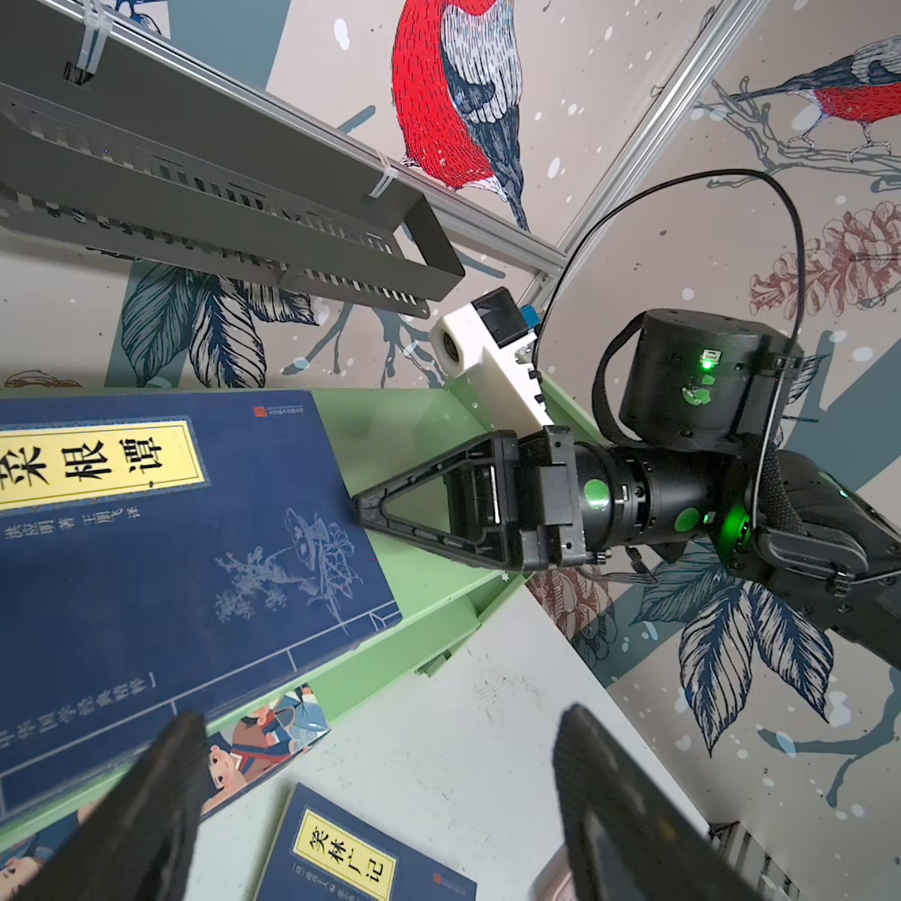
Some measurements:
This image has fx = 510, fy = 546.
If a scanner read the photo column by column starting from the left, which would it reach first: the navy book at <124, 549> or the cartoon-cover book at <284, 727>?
the navy book
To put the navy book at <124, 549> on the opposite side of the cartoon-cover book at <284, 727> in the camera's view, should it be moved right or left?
right
